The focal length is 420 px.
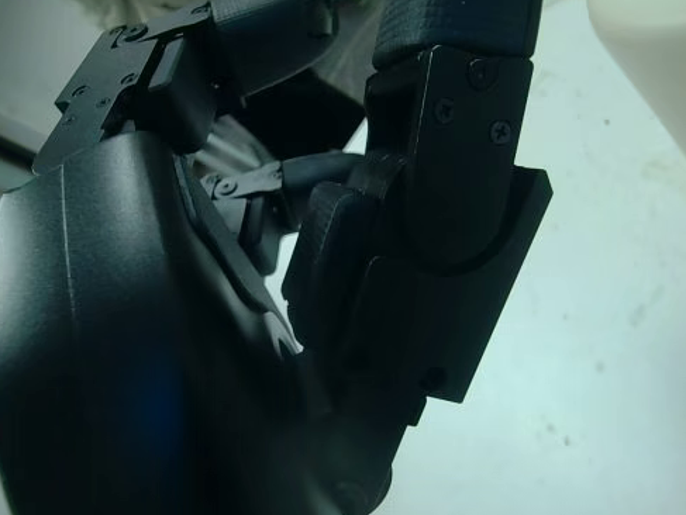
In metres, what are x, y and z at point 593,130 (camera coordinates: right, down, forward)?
(0.141, -0.072, 0.246)

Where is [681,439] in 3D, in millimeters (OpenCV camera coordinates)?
(131, 71, 173)

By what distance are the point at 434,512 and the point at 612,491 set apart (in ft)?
0.302

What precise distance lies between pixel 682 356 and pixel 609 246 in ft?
0.194

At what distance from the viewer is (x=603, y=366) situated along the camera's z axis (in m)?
0.202

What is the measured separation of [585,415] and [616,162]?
5.08 inches

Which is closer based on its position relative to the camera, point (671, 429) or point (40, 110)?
point (671, 429)

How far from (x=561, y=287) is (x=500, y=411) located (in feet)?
0.237

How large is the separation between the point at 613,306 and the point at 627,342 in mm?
18

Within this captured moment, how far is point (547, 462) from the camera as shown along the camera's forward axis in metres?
0.205

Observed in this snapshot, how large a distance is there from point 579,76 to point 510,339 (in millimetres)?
166

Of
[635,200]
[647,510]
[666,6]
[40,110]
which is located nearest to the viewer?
[666,6]

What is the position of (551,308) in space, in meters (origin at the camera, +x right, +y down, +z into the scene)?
(0.108, 0.027, 0.229)

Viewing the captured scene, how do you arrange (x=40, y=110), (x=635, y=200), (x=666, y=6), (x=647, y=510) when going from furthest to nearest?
(x=40, y=110) > (x=635, y=200) > (x=647, y=510) > (x=666, y=6)

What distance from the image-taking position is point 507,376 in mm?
233

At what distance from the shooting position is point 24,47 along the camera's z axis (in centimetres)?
279.7

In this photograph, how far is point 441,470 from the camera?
24.3 cm

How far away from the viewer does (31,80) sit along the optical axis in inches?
114.19

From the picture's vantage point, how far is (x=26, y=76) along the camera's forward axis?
9.479ft

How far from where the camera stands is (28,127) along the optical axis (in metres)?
3.036

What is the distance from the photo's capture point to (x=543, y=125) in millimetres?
273

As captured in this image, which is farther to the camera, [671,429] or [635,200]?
[635,200]

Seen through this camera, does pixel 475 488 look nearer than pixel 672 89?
No
